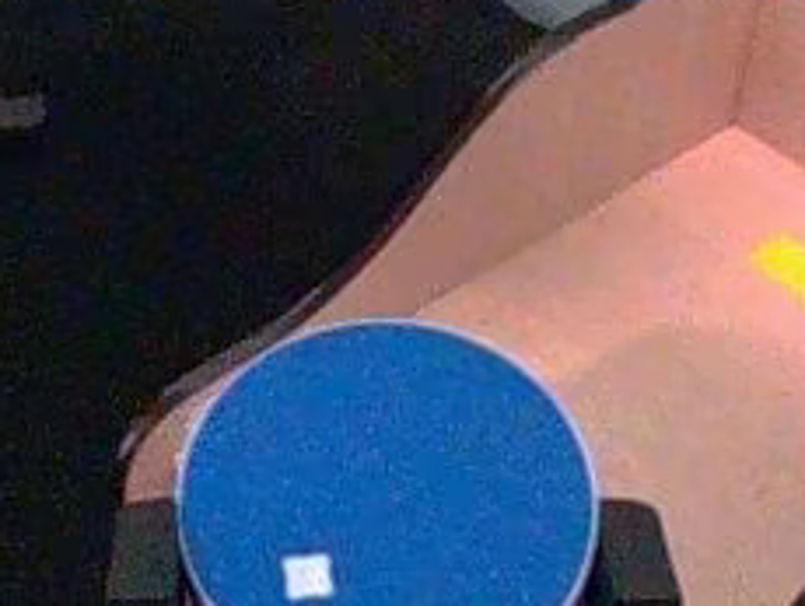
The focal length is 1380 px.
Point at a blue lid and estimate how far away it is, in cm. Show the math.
Position in the image: (383, 485)
Opposite edges: (180, 509), (596, 509)
Span in the image = 596 - 180 = 416 px
Physical span ~ 4.4 cm
Distance = focal length * physical span / span in the image = 1380 * 4.4 / 416 = 14.6 cm
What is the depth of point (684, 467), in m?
0.269
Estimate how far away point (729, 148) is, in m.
0.345
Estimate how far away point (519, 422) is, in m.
0.150
